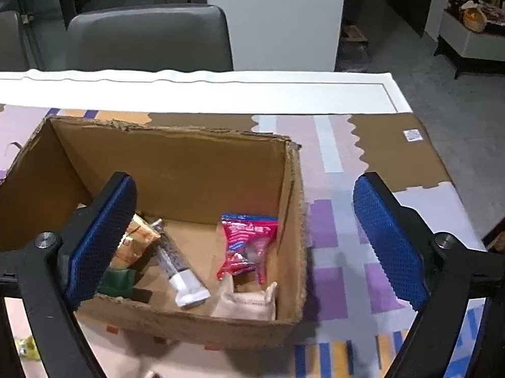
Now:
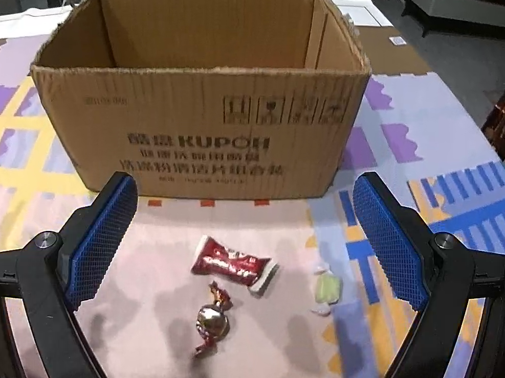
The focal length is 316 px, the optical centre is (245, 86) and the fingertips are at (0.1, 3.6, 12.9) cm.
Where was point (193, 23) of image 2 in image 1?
[151, 163]
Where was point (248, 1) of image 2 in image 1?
[207, 149]
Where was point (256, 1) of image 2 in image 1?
[216, 150]
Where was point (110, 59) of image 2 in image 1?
[76, 179]
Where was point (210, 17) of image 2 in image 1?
[167, 159]
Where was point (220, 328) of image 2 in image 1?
out of view
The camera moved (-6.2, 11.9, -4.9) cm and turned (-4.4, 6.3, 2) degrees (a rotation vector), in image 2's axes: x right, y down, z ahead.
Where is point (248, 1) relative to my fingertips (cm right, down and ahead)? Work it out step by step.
In image 1: (207, 149)
Lens distortion: small
With the camera's turn undone = (207, 149) rotated by (4.4, -6.3, -2) degrees = (174, 127)
Disparity in y = 127 - 1 = 126 px
Pixels from centre = 127 - 86 = 41 px
Depth = (focal length · move down - pixels from centre · move ahead) / disparity = (316 · 11.9 - 41 · (-4.9)) / 126 = (3760.4 - (-200.9)) / 126 = 3961.3 / 126 = 31.4 cm
Right of the camera ≈ 0.3 cm
Down from the camera ≈ -8.7 cm
From the fingertips = (right, down, depth) - fingertips = (0.3, -8.7, 31.4) - (0.1, 3.6, 12.9) = (0.2, -12.3, 18.5) cm
If I closed now, would that point be between the fingertips? no
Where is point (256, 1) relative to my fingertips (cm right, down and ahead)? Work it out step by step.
In image 1: (216, 150)
Lens distortion: small
With the camera's turn undone = (216, 150) rotated by (4.4, -6.3, -2) degrees = (183, 127)
Disparity in y = 127 - 1 = 126 px
Pixels from centre = 127 - 86 = 41 px
Depth = (focal length · move down - pixels from centre · move ahead) / disparity = (316 · 11.9 - 41 · (-4.9)) / 126 = (3760.4 - (-200.9)) / 126 = 3961.3 / 126 = 31.4 cm
Right of the camera ≈ 1.1 cm
Down from the camera ≈ -8.6 cm
From the fingertips = (right, down, depth) - fingertips = (1.1, -8.6, 31.4) - (0.1, 3.6, 12.9) = (1.0, -12.2, 18.5) cm
If I closed now, would that point be between the fingertips? no
